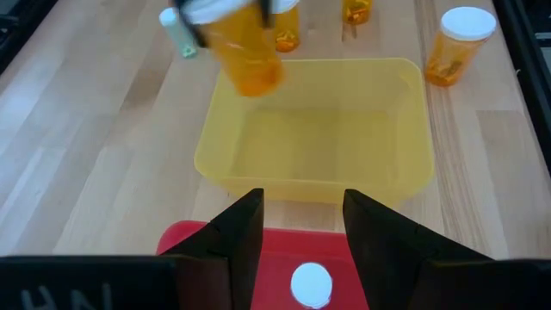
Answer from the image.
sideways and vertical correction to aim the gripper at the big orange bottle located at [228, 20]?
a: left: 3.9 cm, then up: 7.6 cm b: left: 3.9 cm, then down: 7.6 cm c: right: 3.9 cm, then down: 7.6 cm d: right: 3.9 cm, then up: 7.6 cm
a

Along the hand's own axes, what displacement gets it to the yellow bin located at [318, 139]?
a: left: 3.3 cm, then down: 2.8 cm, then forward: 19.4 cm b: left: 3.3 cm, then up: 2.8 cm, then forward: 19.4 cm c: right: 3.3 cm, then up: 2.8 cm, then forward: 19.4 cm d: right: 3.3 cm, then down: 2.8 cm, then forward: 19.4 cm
d

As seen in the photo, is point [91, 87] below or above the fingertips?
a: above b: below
a

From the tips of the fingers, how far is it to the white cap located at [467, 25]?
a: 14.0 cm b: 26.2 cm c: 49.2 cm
b

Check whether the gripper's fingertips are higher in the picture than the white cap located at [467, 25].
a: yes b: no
b

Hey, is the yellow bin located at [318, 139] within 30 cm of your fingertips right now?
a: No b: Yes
b

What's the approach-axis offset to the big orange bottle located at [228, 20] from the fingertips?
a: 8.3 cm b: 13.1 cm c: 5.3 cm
a

